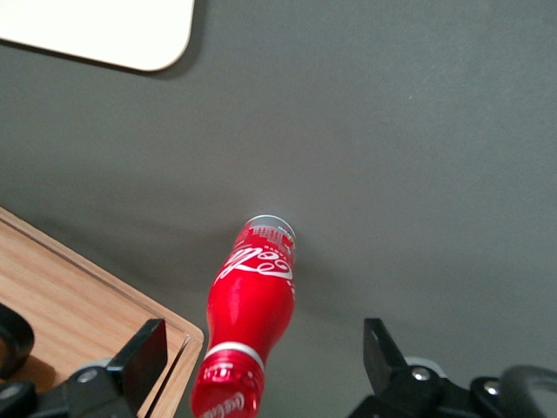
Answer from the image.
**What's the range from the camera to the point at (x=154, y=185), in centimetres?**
Estimated at 29.8 centimetres.

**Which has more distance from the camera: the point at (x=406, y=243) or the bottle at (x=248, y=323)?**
The point at (x=406, y=243) is the farther one.

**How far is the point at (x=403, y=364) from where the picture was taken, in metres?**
0.102 metres.

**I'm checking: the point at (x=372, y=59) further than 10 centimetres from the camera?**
Yes.

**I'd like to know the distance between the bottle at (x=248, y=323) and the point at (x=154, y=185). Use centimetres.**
approx 18.4 centimetres

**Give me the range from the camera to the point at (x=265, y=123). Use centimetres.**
Its depth is about 28.2 centimetres.

